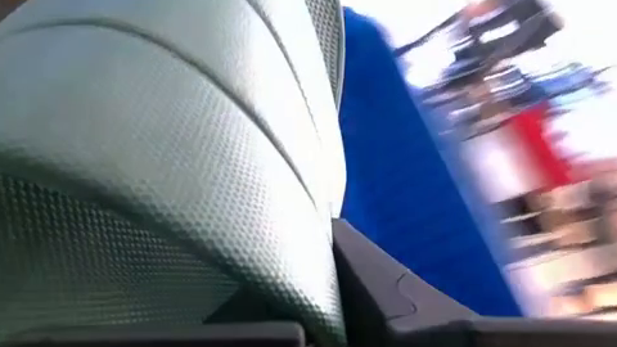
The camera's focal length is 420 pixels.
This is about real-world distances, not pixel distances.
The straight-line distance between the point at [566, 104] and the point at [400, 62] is 2999 millimeters.
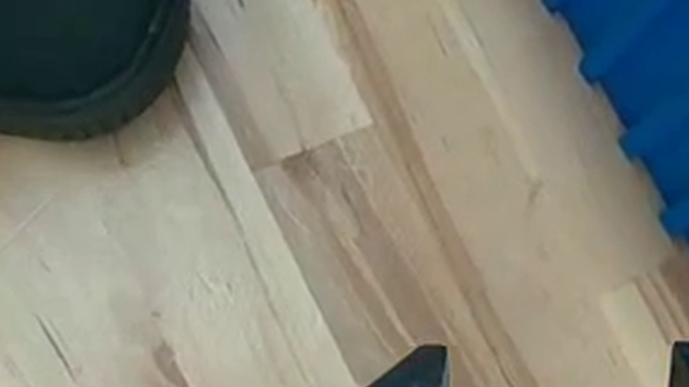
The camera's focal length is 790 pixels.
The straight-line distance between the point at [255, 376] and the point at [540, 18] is 166 millimeters.
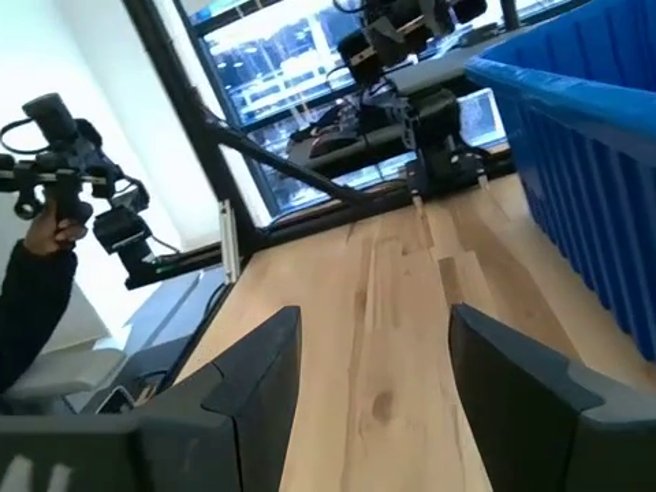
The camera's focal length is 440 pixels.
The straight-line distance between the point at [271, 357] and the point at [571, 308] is 368 millimeters.
